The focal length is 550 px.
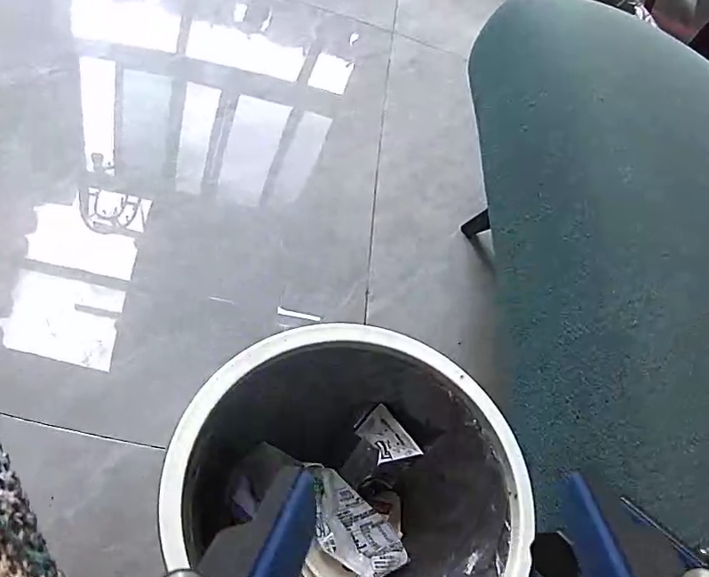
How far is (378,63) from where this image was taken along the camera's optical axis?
3.029 ft

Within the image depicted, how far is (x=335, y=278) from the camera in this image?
70.3 centimetres

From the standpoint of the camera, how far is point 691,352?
0.317m

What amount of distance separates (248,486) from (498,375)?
0.421m

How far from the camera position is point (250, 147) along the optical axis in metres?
0.752

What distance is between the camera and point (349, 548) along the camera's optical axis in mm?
414

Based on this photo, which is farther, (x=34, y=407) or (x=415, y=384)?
(x=34, y=407)

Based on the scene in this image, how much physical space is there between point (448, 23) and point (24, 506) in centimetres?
116.0

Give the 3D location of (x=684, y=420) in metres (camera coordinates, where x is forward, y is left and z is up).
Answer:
(0.298, -0.211, -0.083)

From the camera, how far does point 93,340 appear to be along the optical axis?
0.565 meters

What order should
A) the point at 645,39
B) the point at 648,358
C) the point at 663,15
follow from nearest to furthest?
1. the point at 648,358
2. the point at 645,39
3. the point at 663,15

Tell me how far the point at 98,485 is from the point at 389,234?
49.9 cm

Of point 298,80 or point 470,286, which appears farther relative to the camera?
point 298,80

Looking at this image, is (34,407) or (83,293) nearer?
(34,407)

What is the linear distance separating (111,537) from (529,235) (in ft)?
1.619

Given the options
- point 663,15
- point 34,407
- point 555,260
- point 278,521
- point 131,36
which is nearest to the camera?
point 278,521

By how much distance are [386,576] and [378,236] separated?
46.4 cm

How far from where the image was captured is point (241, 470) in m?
0.421

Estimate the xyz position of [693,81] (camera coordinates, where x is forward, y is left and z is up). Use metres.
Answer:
(0.445, -0.330, 0.220)

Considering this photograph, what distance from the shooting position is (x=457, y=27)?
106.3 centimetres

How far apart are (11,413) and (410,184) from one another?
628mm

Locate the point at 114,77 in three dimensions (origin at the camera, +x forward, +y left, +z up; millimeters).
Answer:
(727, 371, 319)

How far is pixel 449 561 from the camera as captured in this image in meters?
0.375
